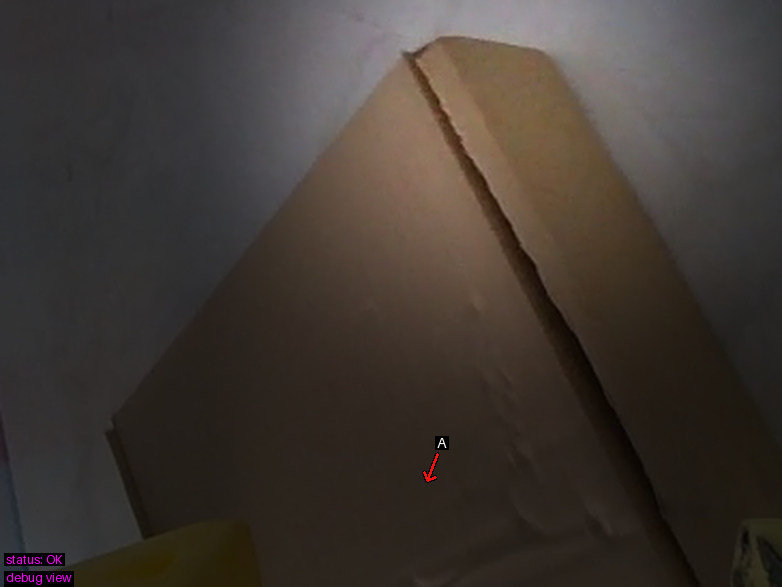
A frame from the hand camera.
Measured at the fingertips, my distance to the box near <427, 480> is 14.7 centimeters.
